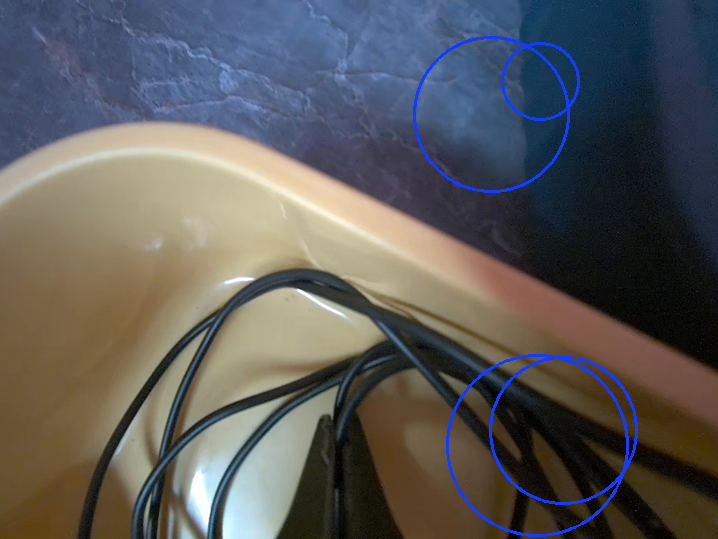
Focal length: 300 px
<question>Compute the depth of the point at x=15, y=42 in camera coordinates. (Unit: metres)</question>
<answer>~0.126 m</answer>
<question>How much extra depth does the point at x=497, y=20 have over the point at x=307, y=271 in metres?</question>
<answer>~0.029 m</answer>
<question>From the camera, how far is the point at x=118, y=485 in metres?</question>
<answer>~0.098 m</answer>
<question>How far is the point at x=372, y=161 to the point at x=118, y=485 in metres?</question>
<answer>~0.140 m</answer>
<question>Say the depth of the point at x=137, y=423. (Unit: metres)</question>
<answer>~0.101 m</answer>
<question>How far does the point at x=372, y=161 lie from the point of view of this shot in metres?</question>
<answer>~0.117 m</answer>
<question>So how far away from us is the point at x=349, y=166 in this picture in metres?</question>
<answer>~0.116 m</answer>
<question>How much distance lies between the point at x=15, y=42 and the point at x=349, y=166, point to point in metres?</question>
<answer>~0.170 m</answer>
